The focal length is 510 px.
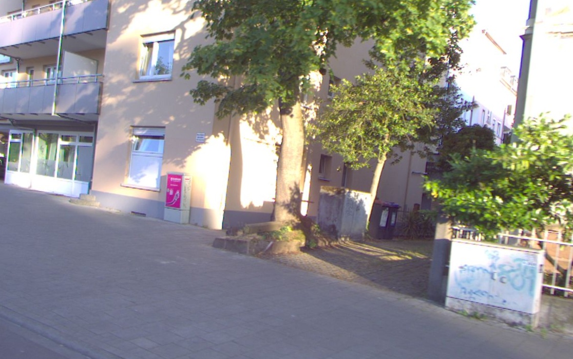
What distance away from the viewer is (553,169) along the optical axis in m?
6.84

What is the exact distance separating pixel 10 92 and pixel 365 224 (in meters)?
16.3

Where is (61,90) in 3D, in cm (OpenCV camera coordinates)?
(-820, -310, 1866)

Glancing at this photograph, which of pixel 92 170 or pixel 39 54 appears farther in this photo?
pixel 39 54

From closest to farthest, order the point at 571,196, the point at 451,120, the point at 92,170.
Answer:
the point at 571,196
the point at 451,120
the point at 92,170

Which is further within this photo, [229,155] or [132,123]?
[132,123]

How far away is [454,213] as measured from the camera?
7.29 meters

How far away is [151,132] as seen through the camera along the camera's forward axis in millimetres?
15640

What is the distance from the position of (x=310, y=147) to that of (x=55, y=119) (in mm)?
11212

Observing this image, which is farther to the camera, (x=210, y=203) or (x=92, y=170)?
(x=92, y=170)

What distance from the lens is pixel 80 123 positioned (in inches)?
812

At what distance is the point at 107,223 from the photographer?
1246 centimetres

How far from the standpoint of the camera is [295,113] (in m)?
11.4

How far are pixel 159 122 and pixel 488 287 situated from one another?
11.2 metres

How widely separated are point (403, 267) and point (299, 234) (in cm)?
235

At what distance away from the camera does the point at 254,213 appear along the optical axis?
1539 cm

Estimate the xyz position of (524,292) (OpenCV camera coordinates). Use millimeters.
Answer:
(3039, 1385, 6389)

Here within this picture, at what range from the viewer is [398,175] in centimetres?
2298

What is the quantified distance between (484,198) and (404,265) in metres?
3.54

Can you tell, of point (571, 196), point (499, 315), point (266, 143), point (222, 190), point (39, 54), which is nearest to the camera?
point (499, 315)

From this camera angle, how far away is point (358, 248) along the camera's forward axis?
466 inches

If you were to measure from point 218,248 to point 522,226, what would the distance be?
5769 millimetres

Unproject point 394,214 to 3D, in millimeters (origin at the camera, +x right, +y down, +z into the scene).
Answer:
(3163, 997, 14893)
